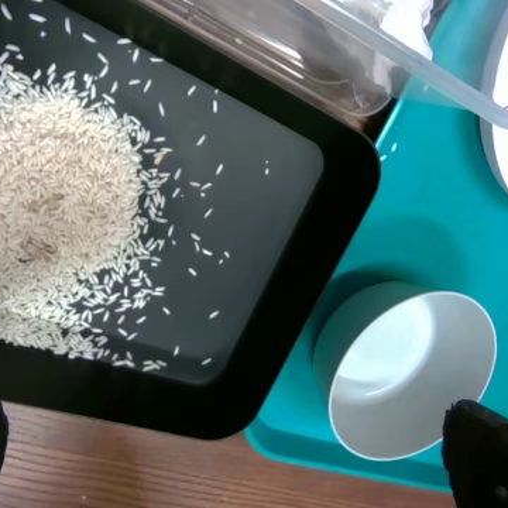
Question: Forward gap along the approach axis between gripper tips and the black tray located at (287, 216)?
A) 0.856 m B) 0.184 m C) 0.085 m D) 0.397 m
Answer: B

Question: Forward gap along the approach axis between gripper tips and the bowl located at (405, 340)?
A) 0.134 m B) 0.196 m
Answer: B

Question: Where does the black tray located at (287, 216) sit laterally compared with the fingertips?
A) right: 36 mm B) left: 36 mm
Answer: A

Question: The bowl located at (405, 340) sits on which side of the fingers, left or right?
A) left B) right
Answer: B

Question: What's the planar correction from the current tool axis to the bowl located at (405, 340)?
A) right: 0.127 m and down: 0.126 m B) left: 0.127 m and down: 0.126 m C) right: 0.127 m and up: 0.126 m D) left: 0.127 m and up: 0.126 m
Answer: A

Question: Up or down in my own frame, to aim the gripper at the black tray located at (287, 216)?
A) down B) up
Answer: A

